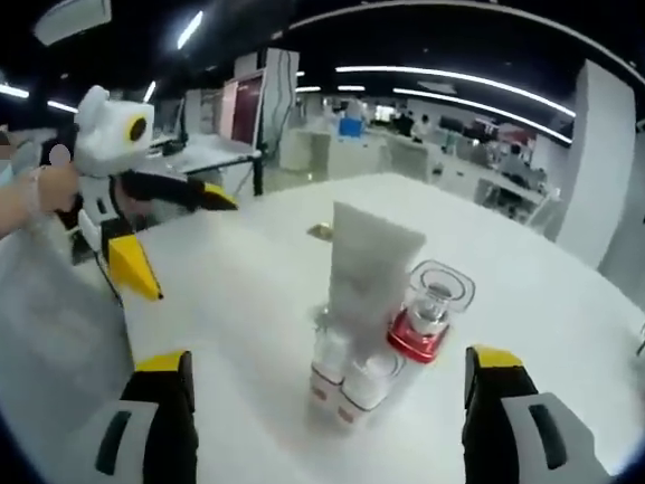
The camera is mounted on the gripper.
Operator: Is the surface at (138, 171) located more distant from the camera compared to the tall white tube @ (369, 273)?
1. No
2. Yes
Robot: 2
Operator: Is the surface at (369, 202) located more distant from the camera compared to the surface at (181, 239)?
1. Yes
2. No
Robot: 1
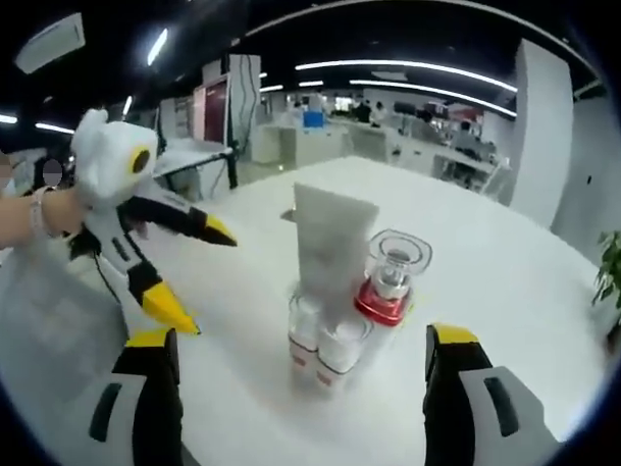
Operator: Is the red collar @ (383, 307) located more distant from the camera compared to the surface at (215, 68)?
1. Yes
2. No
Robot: 2
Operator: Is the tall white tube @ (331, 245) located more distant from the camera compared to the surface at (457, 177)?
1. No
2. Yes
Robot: 1
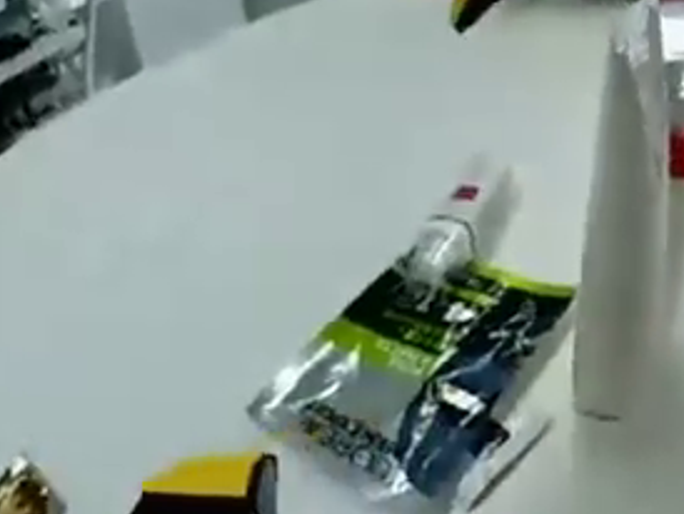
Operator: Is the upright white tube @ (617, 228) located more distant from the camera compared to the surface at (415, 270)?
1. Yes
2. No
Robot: 2
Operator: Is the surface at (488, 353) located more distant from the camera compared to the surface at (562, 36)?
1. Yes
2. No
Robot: 2
